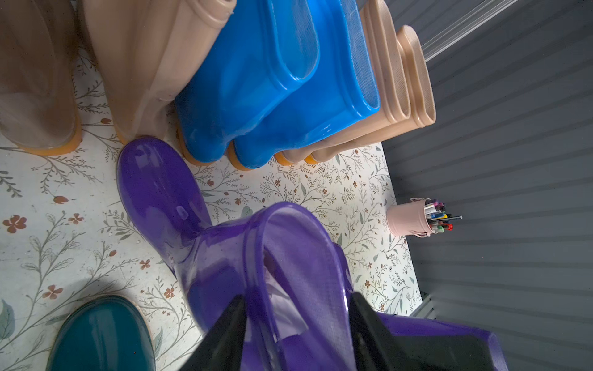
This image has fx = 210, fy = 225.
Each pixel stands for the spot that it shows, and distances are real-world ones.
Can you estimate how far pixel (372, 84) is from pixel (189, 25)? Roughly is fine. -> 16 cm
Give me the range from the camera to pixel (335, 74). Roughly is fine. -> 20 cm
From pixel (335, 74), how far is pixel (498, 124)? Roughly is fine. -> 62 cm
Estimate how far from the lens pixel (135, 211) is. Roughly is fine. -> 24 cm
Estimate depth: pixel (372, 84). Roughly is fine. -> 21 cm
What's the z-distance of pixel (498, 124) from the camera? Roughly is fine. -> 55 cm
